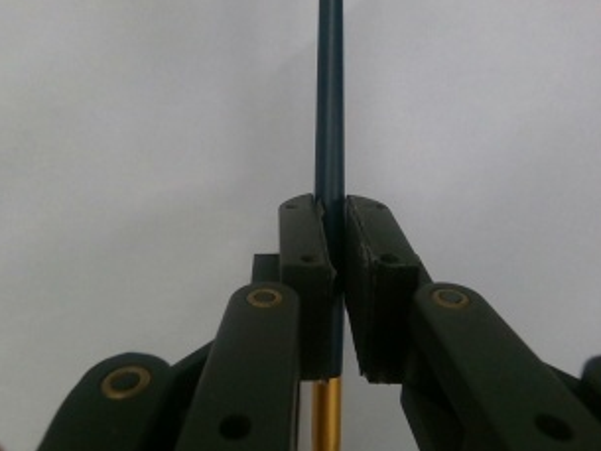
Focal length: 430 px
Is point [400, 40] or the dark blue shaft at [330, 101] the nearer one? The dark blue shaft at [330, 101].
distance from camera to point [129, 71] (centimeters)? 12.5 cm.
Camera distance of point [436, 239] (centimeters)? 13.4 cm.
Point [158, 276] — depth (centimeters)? 12.4 cm.
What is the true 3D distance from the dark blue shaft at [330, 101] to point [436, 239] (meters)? 0.059 m.
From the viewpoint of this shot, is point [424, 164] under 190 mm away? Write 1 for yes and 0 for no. 1
